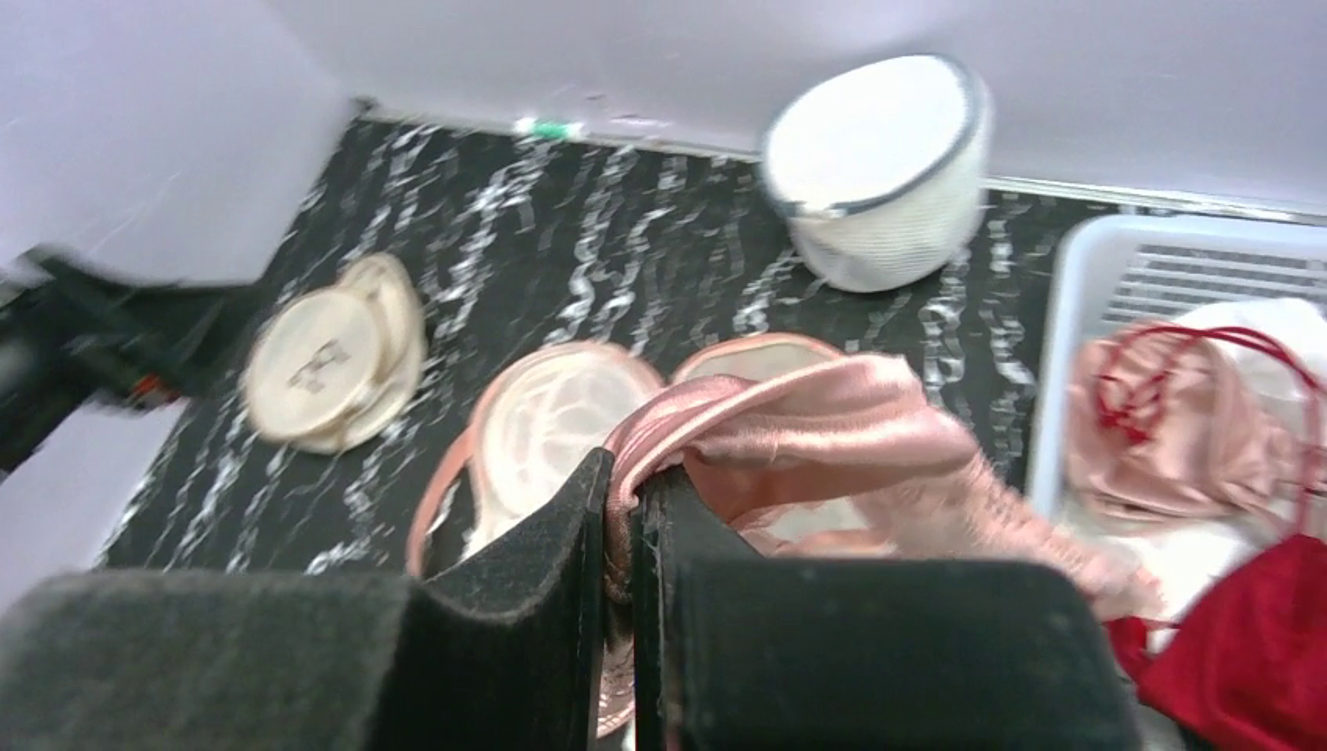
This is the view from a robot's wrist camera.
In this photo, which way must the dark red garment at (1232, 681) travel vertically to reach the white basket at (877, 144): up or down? up
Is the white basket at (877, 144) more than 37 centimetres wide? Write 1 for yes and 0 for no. 0
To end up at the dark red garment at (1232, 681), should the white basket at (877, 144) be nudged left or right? right
